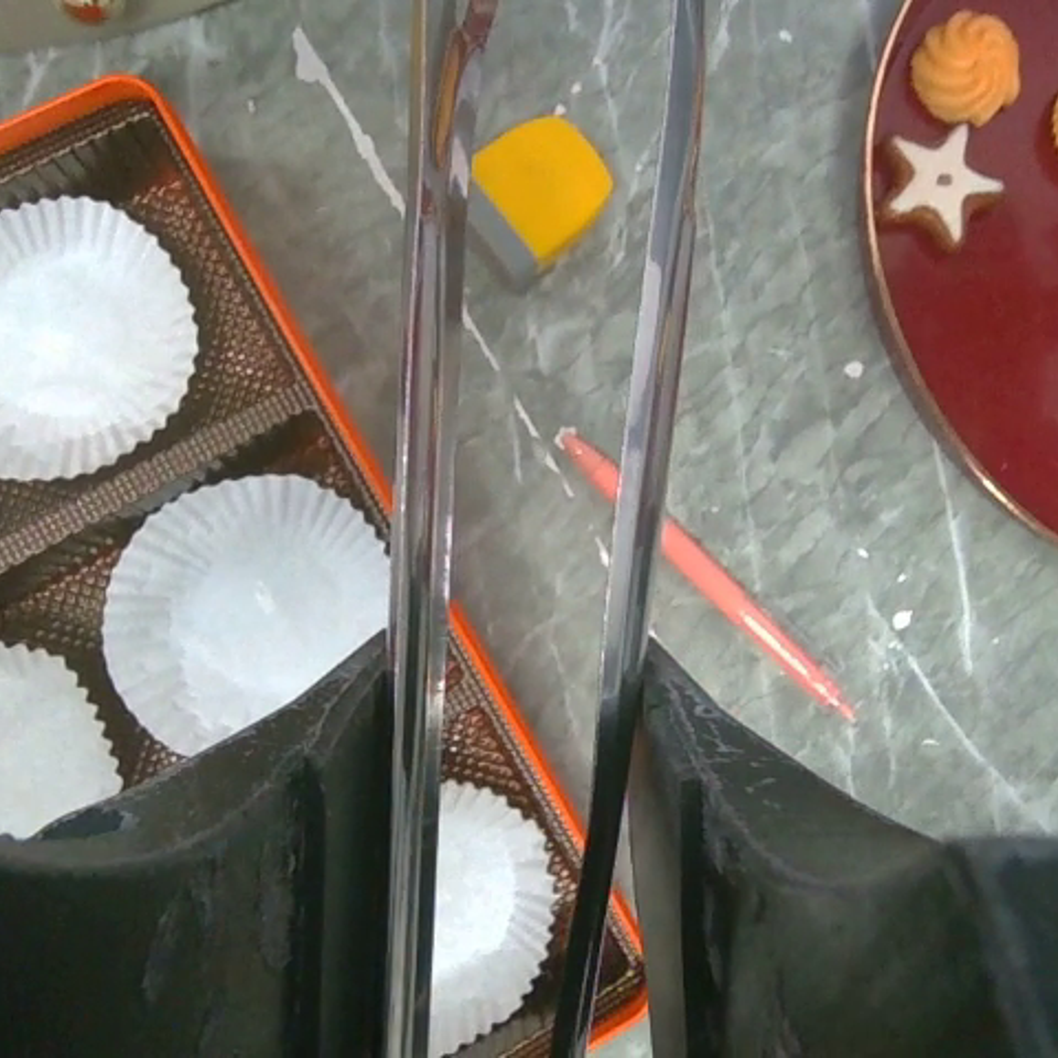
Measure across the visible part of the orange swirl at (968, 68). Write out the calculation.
Physical size ≈ 4.1 cm
Edges: (911, 68), (1019, 68)
Size in the image = 1019 - 911 = 108 px
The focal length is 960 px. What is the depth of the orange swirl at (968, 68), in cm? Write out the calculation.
Distance = focal length × physical size / size in the image = 960 × 4.1 / 108 = 36.4 cm
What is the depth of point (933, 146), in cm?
35.6
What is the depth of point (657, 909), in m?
0.10
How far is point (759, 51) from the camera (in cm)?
36.0
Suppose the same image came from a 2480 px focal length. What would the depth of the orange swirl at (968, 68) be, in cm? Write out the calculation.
Distance = focal length × physical size / size in the image = 2480 × 4.1 / 108 = 94.1 cm
